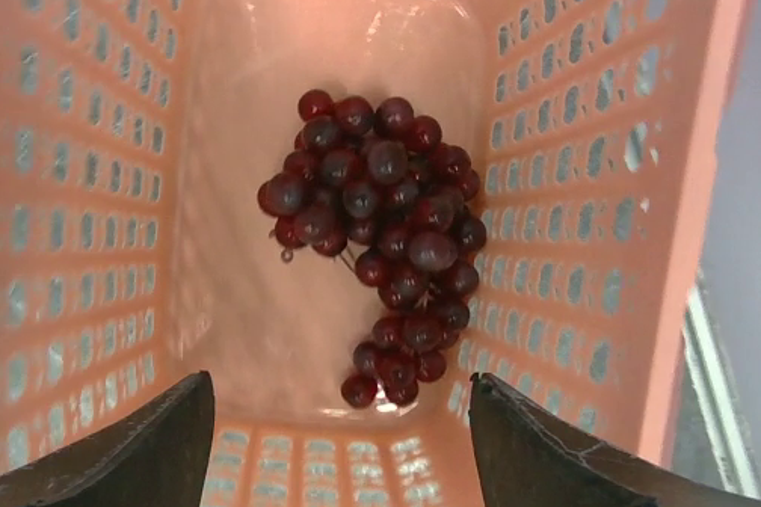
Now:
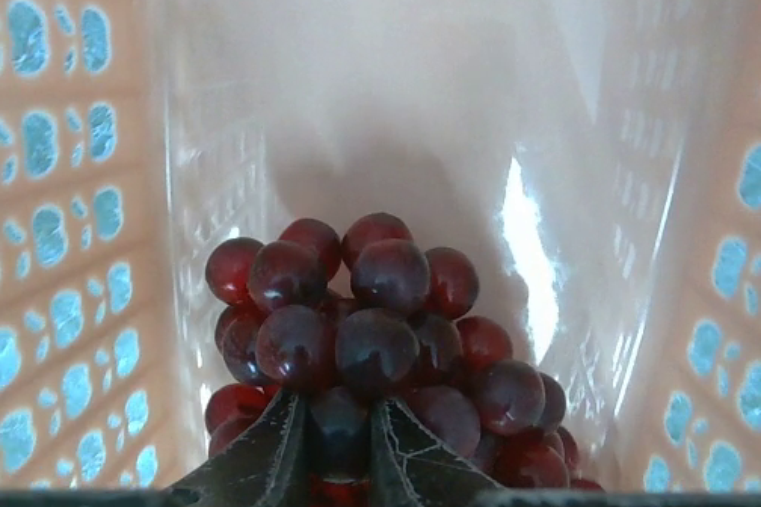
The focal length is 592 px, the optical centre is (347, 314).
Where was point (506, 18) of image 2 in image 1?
[379, 66]
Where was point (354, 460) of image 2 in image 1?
moved
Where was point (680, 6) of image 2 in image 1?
[456, 68]
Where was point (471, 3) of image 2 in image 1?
[362, 58]
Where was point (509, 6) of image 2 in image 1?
[380, 61]
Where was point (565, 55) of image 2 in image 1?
[407, 85]
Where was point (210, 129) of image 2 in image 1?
[217, 110]
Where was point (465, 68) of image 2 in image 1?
[359, 88]
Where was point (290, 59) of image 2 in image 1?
[268, 76]
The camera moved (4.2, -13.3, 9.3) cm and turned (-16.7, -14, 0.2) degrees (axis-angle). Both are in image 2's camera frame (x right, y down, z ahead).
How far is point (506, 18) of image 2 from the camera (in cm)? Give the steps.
Same point in image 1: (379, 66)
Lens distortion: small
Without the rotation = (379, 66) rotated by (16.7, 14, -0.2) degrees = (551, -195)
Parallax in y = -195 - 18 = -213 px
Pixels from centre = -195 - 314 = -509 px
Depth = (focal length × move down - pixels from centre × move ahead) / parallax = (592 × (-13.3) - (-509) × 9.3) / (-213) = (-7873.6 - (-4733.7)) / (-213) = -3139.9 / (-213) = 14.7 cm
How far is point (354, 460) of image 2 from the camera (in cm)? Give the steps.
Same point in image 1: it moved, so can't triangulate
Depth by eye ≈ 11.9 cm
